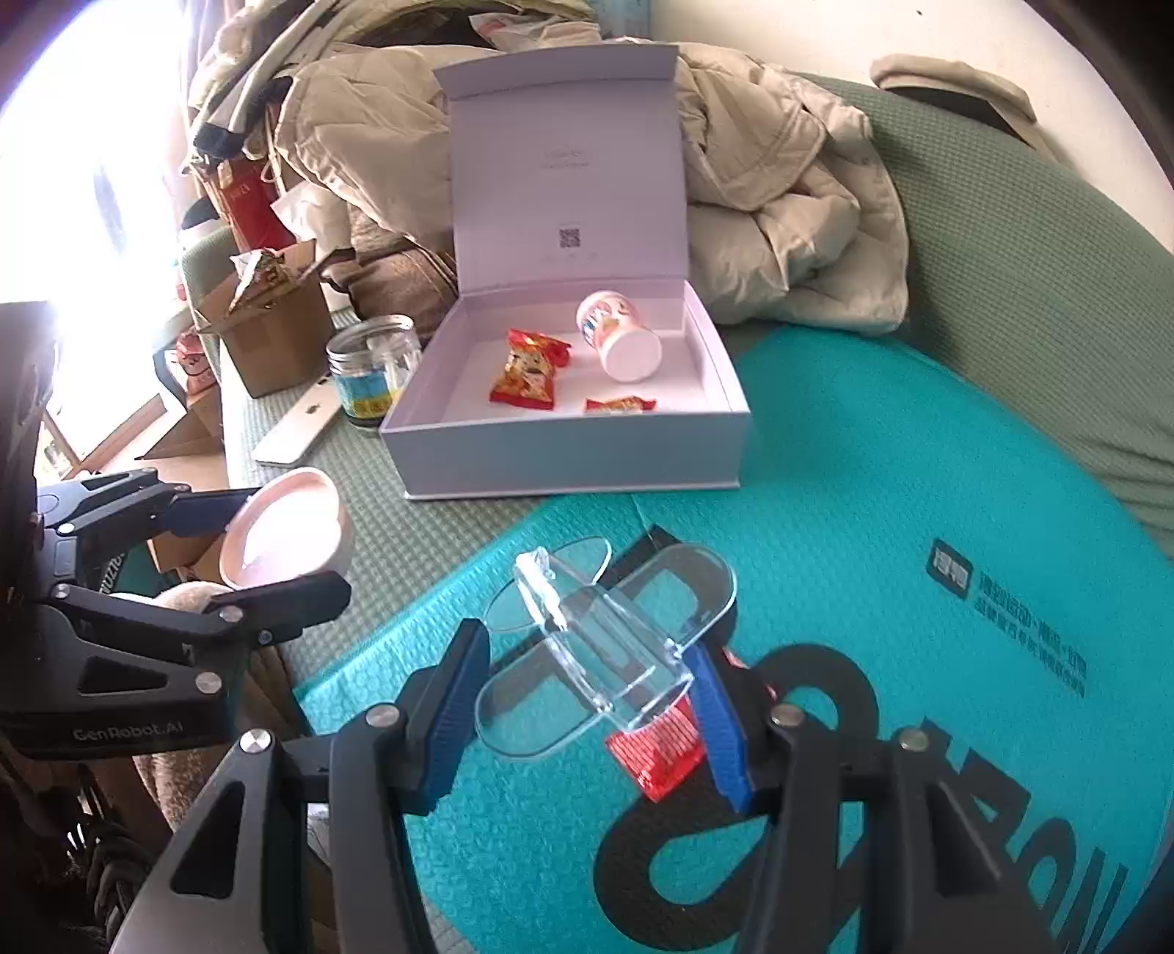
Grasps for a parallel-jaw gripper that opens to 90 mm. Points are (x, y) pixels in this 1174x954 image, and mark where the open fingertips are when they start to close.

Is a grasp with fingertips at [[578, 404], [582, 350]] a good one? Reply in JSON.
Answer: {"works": false, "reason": "slips"}

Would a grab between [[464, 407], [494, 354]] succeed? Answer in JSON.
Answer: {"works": false, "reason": "misses"}

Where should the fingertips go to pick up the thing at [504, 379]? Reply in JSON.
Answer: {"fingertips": [[492, 371], [571, 379]]}

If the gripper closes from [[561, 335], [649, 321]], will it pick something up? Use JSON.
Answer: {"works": true}

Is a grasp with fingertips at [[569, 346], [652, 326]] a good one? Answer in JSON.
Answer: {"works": true}

